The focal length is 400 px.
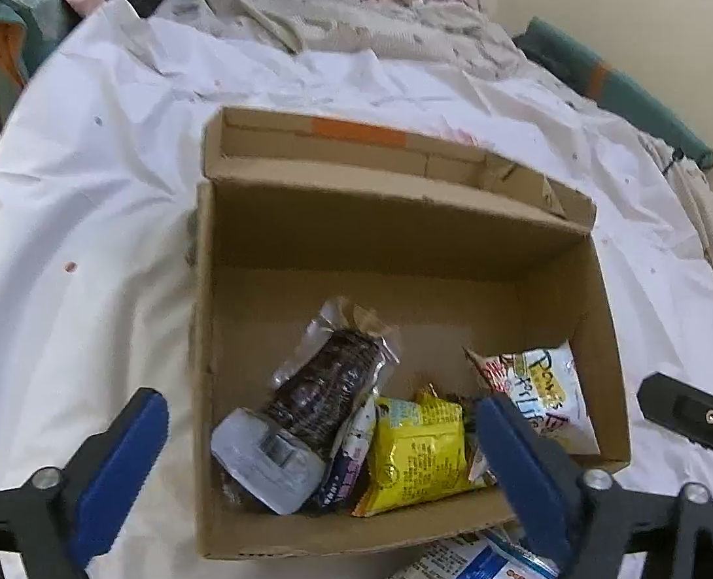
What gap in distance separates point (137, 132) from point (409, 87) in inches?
20.87

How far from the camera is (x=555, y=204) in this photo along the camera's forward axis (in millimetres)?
323

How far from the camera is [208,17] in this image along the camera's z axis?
663mm

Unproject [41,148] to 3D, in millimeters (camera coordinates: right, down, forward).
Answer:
(-289, -131, 272)

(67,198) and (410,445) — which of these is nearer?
(410,445)

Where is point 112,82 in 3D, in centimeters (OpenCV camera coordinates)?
(-26.5, -23.1, 34.2)

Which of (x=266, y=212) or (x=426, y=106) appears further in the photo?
(x=426, y=106)

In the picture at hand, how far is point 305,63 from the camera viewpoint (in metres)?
0.697

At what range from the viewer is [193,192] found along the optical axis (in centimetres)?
37.8

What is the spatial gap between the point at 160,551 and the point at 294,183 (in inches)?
9.18

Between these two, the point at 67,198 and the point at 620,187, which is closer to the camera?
the point at 67,198

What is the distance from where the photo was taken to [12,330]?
223 millimetres

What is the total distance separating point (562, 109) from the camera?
80.2 cm

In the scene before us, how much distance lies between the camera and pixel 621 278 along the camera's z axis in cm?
45.9

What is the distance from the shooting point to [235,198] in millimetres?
207

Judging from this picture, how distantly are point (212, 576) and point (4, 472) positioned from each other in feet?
0.524

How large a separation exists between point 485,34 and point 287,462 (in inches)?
48.36

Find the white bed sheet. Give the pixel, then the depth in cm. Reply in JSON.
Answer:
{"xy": [70, 255], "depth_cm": 27.8}
